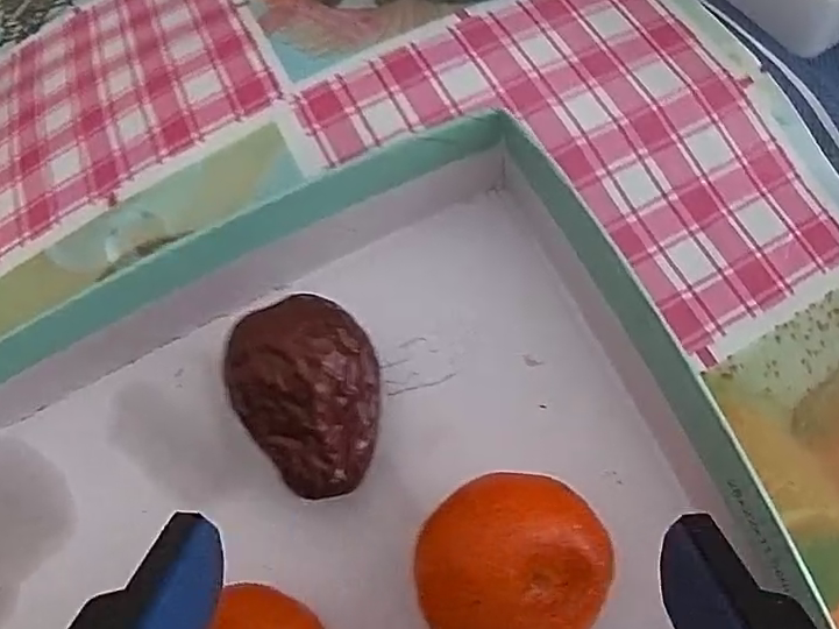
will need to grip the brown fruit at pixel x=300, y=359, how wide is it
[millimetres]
31 millimeters
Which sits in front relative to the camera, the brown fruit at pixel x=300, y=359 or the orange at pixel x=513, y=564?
The orange
